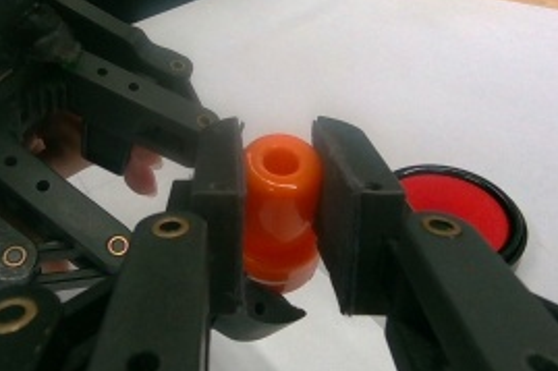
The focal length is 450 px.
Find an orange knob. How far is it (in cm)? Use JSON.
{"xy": [283, 164], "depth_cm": 9.2}
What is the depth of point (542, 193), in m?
0.219
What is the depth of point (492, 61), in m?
0.324
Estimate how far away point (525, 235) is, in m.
0.187
